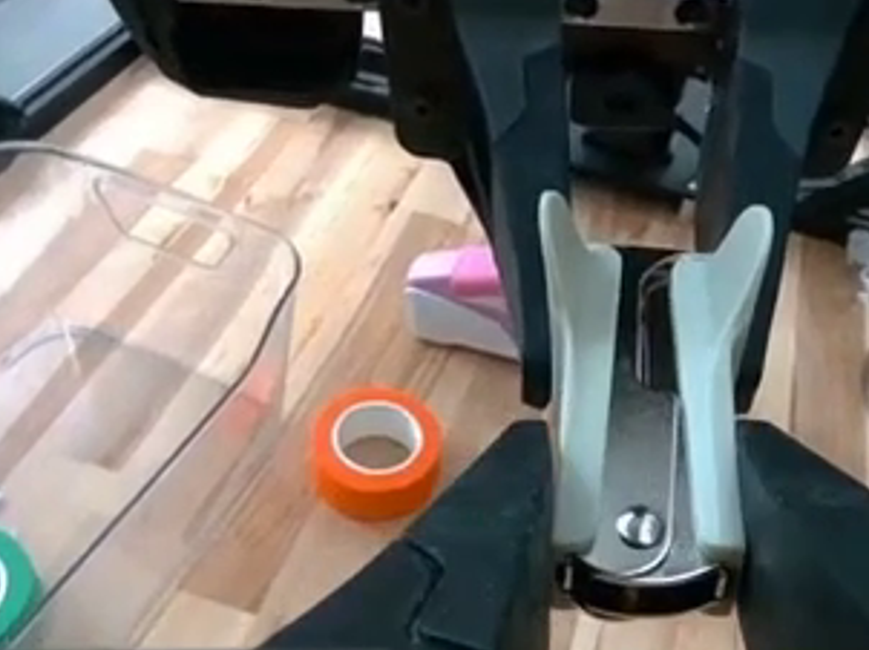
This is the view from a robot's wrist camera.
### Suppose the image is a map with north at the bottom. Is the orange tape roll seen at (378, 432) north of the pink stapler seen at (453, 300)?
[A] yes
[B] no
[A]

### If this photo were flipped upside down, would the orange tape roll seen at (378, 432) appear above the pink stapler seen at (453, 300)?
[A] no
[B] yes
[B]

